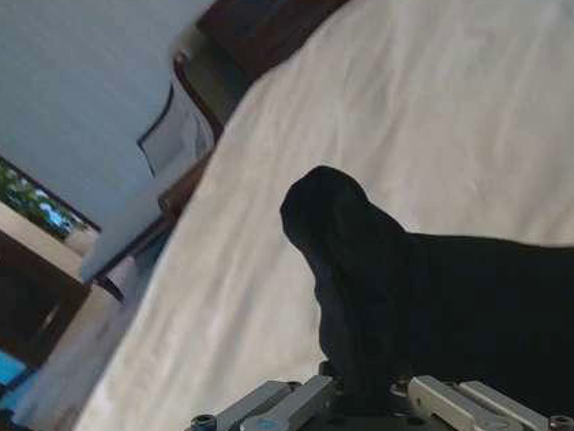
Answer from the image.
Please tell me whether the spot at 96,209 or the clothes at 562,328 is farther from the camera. The spot at 96,209
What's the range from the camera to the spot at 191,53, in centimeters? 292.7 centimeters
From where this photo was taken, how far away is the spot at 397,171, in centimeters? 55.9 centimeters
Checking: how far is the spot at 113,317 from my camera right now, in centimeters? 383.9 centimeters
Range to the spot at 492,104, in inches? 19.5 inches
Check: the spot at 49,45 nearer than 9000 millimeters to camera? Yes
